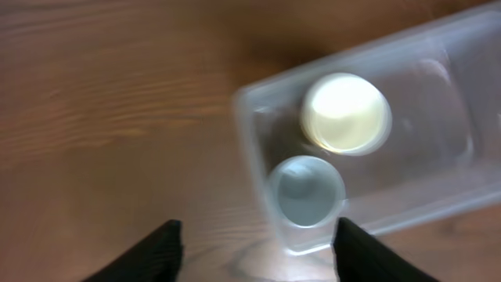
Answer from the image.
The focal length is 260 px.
tool tip to the container at pixel (427, 178) along axis: 8.8 inches
